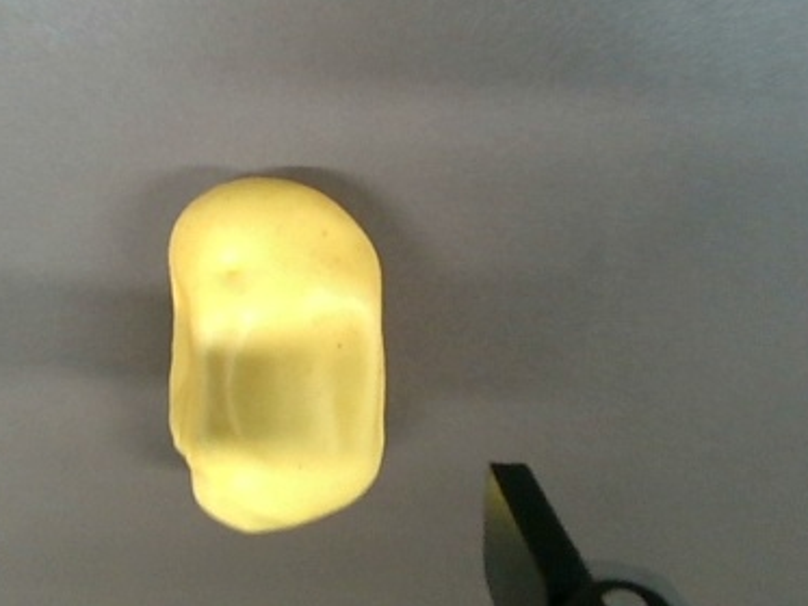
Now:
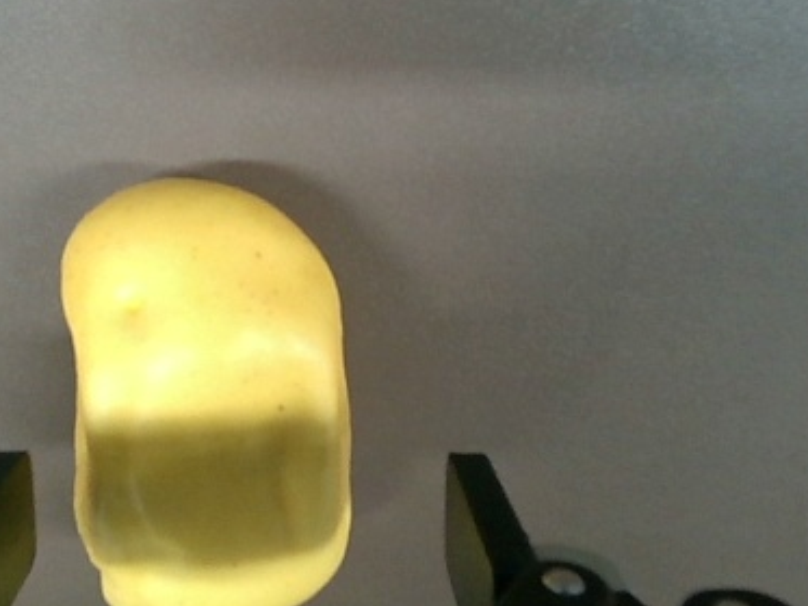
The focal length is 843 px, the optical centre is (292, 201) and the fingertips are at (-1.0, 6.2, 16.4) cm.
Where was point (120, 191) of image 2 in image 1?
[214, 187]
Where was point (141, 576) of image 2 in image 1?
[228, 475]
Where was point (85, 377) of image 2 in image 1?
[191, 321]
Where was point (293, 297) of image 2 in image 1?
[350, 264]
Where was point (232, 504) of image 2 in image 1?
[299, 421]
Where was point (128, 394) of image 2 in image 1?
[228, 332]
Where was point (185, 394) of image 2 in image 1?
[270, 333]
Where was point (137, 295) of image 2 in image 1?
[237, 260]
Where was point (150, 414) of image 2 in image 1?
[243, 347]
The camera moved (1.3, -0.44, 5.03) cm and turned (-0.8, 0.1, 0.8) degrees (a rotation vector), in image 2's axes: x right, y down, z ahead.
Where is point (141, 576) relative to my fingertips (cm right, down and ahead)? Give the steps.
In image 1: (228, 475)
Lens distortion: small
With the camera's turn undone = (228, 475) rotated by (0.8, -0.1, -0.8) degrees = (231, 463)
Parallax in y = 463 - 576 = -113 px
Pixels from centre = 463 - 201 = 262 px
Depth = (focal length * move down - pixels from centre * move ahead) / parallax = (843 * (-0.44) - 262 * 5.03) / (-113) = (-370.92 - 1317.86) / (-113) = -1688.78 / (-113) = 14.9 cm
Right of the camera = (x - centre x) * depth / focal length = (141 - 292) * 14.9 / 843 = -2.7 cm
Down from the camera = (y - centre y) * depth / focal length = (576 - 201) * 14.9 / 843 = 6.6 cm
From the fingertips = (right, down, depth) - fingertips = (-2.7, 6.6, 14.9) - (-1.0, 6.2, 16.4) = (-1.7, 0.4, -1.5) cm
Would the fingertips close on that exact spot? yes
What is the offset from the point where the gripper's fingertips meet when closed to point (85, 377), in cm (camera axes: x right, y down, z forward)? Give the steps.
In image 1: (191, 321)
Lens distortion: small
With the camera's turn undone = (191, 321) rotated by (0.8, -0.1, -0.8) degrees = (191, 310)
Parallax in x = 191 - 85 = 106 px
Pixels from centre = 191 - 292 = -101 px
Depth = (focal length * move right - pixels from centre * move ahead) / parallax = (843 * 1.3 - (-101) * 5.03) / 106 = (1095.9 - (-508.03)) / 106 = 1603.93 / 106 = 15.1 cm
Right of the camera = (x - centre x) * depth / focal length = (85 - 292) * 15.1 / 843 = -3.7 cm
Down from the camera = (y - centre y) * depth / focal length = (377 - 201) * 15.1 / 843 = 3.2 cm
From the fingertips = (right, down, depth) - fingertips = (-3.7, 3.2, 15.1) - (-1.0, 6.2, 16.4) = (-2.7, -3.0, -1.3) cm
Would the fingertips close on that exact spot? no
